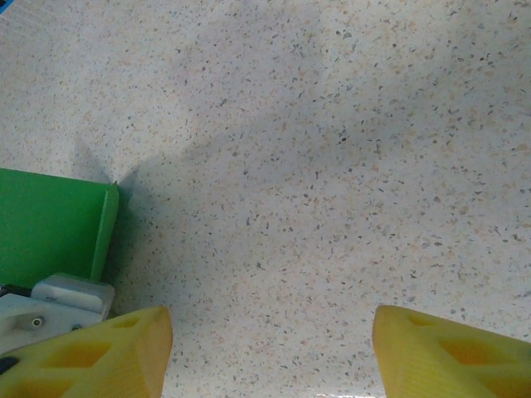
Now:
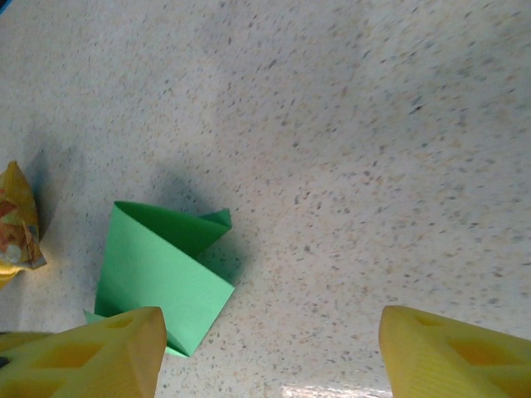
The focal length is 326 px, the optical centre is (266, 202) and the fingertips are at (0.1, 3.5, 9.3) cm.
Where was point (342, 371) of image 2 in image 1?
[293, 375]
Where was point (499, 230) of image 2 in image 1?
[411, 238]
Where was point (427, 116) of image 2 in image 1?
[351, 146]
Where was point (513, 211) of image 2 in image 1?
[421, 222]
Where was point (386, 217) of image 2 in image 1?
[323, 233]
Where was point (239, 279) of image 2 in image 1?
[199, 297]
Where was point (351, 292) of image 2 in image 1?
[298, 301]
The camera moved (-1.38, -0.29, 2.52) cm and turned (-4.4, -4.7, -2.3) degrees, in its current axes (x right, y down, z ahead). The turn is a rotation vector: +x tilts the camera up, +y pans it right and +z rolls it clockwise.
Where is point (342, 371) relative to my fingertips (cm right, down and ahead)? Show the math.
Match in image 1: (293, 375)
Lens distortion: small
Corrected for the turn = (293, 375) rotated by (4.4, 4.7, 2.3) degrees = (312, 347)
Shift in x = 312 - 342 = -30 px
Pixels from centre = 312 - 266 = 46 px
Depth = (focal length * move right - pixels from centre * move ahead) / shift = (326 * (-1.38) - 46 * 2.52) / (-30) = (-449.88 - 115.92) / (-30) = -565.8 / (-30) = 18.9 cm
Right of the camera = (x - centre x) * depth / focal length = (342 - 266) * 18.9 / 326 = 4.4 cm
Down from the camera = (y - centre y) * depth / focal length = (371 - 202) * 18.9 / 326 = 9.8 cm
From the fingertips = (right, down, depth) - fingertips = (4.4, 9.8, 18.9) - (0.1, 3.5, 9.3) = (4.3, 6.3, 9.6) cm
Between the fingers? no
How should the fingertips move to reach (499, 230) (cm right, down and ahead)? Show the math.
Match in image 1: (411, 238)
Lens distortion: small
Corrected for the turn = (411, 238) rotated by (4.4, 4.7, 2.3) degrees = (442, 220)
Shift in x = 442 - 499 = -57 px
Pixels from centre = 442 - 266 = 176 px
Depth = (focal length * move right - pixels from centre * move ahead) / shift = (326 * (-1.38) - 176 * 2.52) / (-57) = (-449.88 - 443.52) / (-57) = -893.4 / (-57) = 15.7 cm
Right of the camera = (x - centre x) * depth / focal length = (499 - 266) * 15.7 / 326 = 11.2 cm
Down from the camera = (y - centre y) * depth / focal length = (230 - 202) * 15.7 / 326 = 1.3 cm
From the fingertips = (right, down, depth) - fingertips = (11.2, 1.3, 15.7) - (0.1, 3.5, 9.3) = (11.1, -2.2, 6.4) cm
Between the fingers? no
